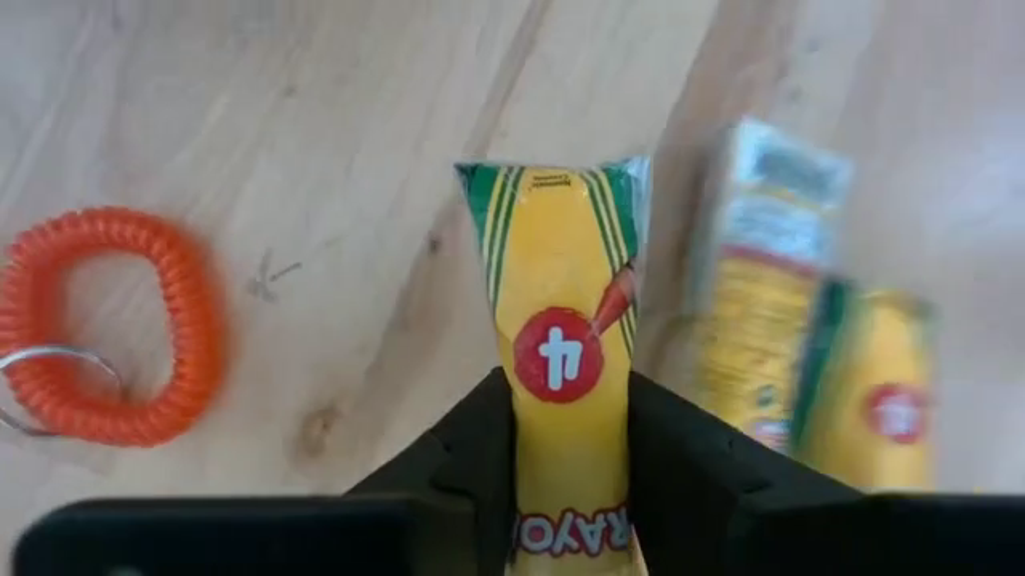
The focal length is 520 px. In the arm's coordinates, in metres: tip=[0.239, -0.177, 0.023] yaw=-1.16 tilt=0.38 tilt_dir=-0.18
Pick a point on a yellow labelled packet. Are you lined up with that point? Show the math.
Yellow labelled packet: pixel (777, 183)
Spot straight below the gripper: (565, 383)
Error right in the image ≈ 0.054 m
Error up in the image ≈ 0.045 m
Image right, in the arm's axes = (cos(yaw), sin(yaw)) = (cos(-1.16), sin(-1.16)) = (0.399, -0.917)
Image up, in the arm's axes = (-sin(yaw), cos(yaw)) = (0.917, 0.399)
Move = error right × image right + error up × image up = 0.054 × (0.399, -0.917) + 0.045 × (0.917, 0.399) = (0.063, -0.032) m
Goal = tip + move = (0.239, -0.177) + (0.063, -0.032) = (0.302, -0.209) m
Length of the move = √(0.063² + (-0.032)²) = 0.071 m
Lined up (within 0.02 m)? 0.071 ≥ 0.02, so no
